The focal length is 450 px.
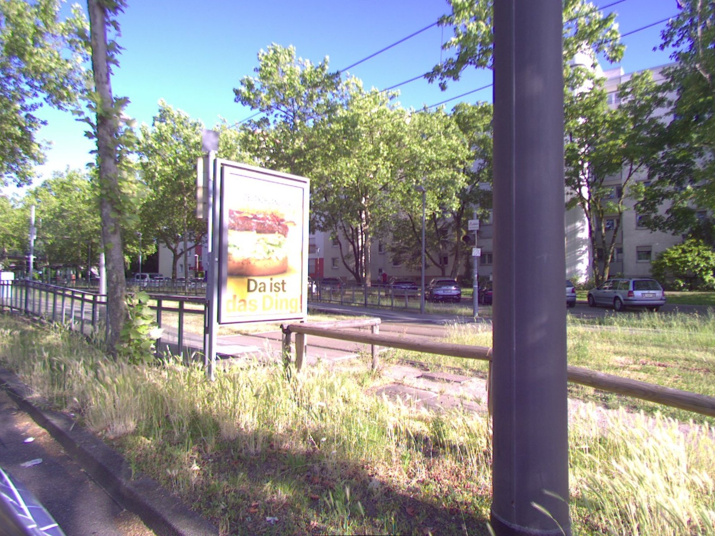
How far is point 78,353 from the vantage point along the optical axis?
25.4 ft

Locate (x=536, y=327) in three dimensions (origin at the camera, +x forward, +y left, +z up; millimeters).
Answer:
(11077, -4471, -1438)

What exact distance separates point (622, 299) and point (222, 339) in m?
17.4

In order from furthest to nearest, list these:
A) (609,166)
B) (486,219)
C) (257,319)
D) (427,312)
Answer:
(486,219), (609,166), (427,312), (257,319)

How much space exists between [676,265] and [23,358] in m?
37.8

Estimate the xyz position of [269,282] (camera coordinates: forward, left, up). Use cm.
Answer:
(581, 115, -18)

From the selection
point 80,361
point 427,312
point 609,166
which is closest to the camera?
point 80,361

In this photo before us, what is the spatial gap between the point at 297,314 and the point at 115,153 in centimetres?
295

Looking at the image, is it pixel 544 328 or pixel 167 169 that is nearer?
pixel 544 328

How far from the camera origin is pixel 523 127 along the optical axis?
1933 mm

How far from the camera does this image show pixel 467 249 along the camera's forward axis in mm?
43318

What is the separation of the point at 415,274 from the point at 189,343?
43136mm

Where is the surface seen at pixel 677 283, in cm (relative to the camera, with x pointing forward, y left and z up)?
(3180, -2312, -108)

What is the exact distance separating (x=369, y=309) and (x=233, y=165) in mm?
12880

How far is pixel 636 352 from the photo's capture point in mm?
7926

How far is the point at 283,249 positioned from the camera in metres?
5.98

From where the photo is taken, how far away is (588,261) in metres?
37.0

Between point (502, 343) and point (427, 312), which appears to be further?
point (427, 312)

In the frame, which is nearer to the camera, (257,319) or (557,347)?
(257,319)

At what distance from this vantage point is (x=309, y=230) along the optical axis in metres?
6.41

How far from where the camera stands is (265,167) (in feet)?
19.2

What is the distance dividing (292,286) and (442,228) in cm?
4171

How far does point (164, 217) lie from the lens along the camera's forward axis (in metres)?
35.0
